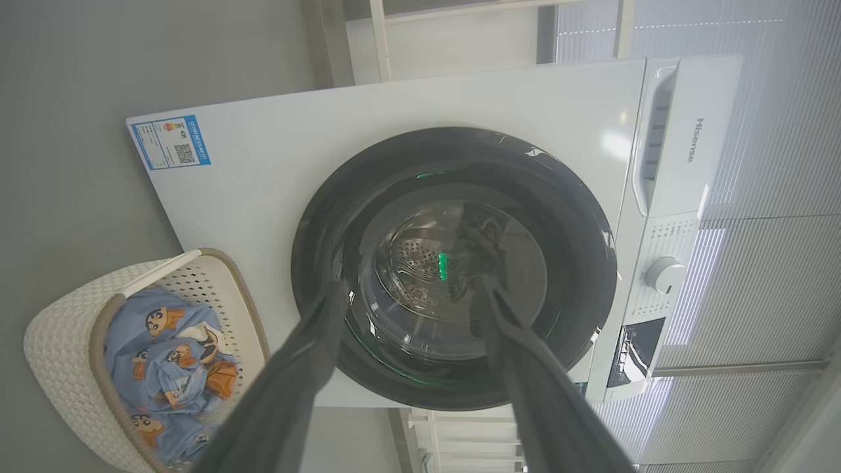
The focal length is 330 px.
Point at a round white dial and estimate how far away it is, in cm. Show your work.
Position in the image: (665, 275)
Edges: (656, 290), (675, 259)
Span in pixels = √((675 - 656)² + (290 - 259)²) = 36 px
True span ≈ 5.1 cm
Depth = focal length × true span / span in pixels = 330 × 5.1 / 36 = 46.7 cm
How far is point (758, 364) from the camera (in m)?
1.438
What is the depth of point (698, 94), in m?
0.357
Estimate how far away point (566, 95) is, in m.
0.370
